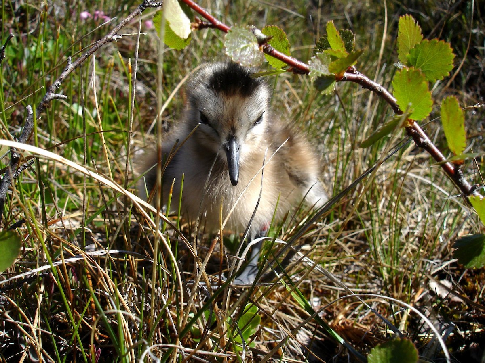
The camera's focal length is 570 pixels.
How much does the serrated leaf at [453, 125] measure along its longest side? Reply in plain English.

I make the serrated leaf at [453, 125] about 1.8 cm.

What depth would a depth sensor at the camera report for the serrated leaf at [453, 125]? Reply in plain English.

It's 17.6 cm away.

